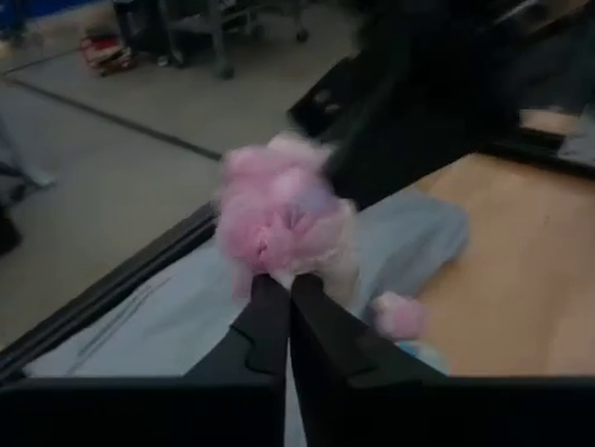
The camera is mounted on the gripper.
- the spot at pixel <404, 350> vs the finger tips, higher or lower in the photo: lower
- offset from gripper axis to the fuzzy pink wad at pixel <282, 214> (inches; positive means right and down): -0.1, -0.7
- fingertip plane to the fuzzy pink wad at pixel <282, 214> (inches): 0.6
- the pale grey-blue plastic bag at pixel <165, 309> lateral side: left
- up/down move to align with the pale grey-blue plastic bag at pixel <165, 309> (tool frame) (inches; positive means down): 6.0
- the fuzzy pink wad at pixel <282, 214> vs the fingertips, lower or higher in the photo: higher
